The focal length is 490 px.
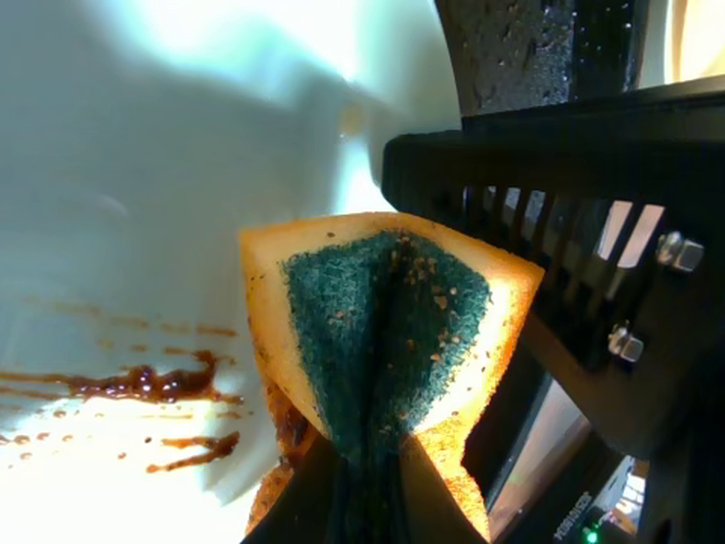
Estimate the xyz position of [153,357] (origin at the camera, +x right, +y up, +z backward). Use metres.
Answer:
(-0.042, -0.017, -0.098)

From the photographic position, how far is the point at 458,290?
0.079 meters

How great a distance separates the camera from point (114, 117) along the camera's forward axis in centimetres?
8.0

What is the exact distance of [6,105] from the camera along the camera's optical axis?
0.069m

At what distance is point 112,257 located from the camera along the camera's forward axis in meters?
0.087

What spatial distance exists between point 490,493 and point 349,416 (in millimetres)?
166

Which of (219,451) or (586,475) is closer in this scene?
(219,451)

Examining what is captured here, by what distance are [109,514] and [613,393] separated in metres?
0.105

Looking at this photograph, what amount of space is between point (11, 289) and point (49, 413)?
2.5 cm

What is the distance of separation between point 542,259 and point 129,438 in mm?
91

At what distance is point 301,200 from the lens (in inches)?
4.34

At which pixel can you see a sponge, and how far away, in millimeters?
[384,340], 82 millimeters

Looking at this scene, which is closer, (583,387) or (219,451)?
(583,387)

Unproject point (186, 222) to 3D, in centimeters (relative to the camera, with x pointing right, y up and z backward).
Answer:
(-3.4, 0.9, -9.4)

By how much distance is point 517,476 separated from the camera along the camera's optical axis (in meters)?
0.267

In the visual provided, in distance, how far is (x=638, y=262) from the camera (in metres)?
0.079

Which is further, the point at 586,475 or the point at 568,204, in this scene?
the point at 586,475

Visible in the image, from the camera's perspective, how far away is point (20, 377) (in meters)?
0.082
